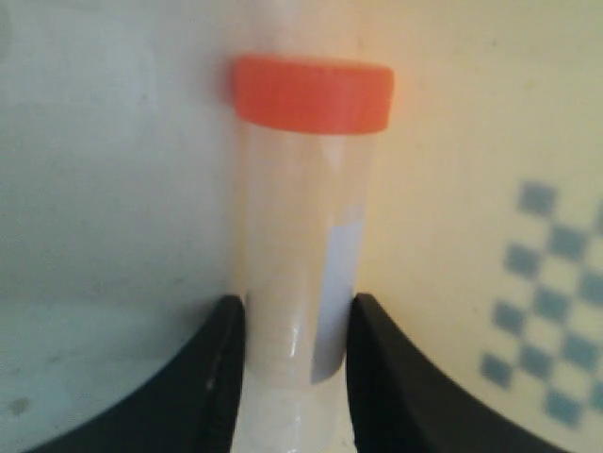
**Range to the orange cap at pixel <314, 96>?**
88 mm

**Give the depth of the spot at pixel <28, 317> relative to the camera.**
89 mm

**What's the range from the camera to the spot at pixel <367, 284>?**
125 mm

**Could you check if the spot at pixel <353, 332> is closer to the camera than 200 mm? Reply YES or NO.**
YES

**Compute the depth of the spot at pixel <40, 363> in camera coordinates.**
94 mm

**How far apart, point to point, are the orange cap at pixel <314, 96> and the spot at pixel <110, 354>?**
70 mm

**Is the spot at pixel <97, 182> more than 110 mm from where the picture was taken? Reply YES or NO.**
NO

